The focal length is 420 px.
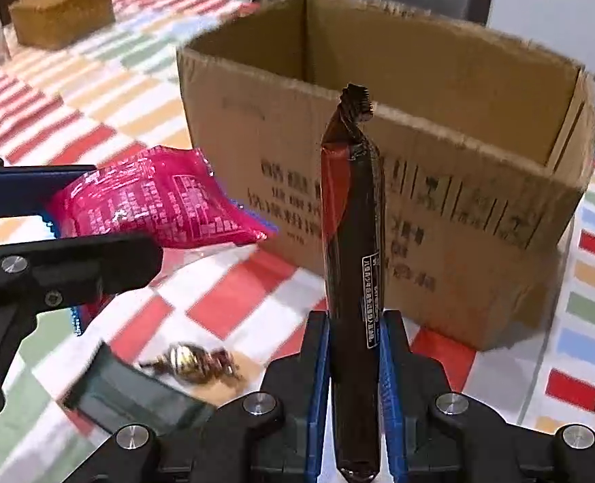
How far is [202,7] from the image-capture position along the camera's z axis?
2.374 feet

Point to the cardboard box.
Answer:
(389,164)

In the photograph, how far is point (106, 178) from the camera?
12.6 cm

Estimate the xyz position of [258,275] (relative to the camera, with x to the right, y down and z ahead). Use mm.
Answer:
(-28, 24, 300)

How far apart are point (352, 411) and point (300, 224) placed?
0.162m

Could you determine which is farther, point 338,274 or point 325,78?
point 325,78

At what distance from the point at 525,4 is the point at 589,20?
0.708 ft

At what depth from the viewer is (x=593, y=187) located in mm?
350

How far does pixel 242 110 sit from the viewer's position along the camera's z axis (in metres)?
0.219

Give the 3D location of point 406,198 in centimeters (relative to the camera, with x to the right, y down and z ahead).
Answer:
(5.1, -2.0, 19.3)

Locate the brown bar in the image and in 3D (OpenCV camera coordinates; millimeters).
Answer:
(355, 259), at (14, 5, 105)

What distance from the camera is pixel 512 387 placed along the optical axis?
0.756 ft

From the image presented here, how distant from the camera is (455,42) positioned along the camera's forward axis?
0.843 feet

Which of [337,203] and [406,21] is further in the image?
[406,21]

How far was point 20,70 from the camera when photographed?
605mm

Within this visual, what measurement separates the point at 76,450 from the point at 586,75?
40.1cm

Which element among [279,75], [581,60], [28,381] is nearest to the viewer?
[28,381]

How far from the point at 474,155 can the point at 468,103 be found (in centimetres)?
15.7

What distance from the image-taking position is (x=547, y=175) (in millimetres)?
140
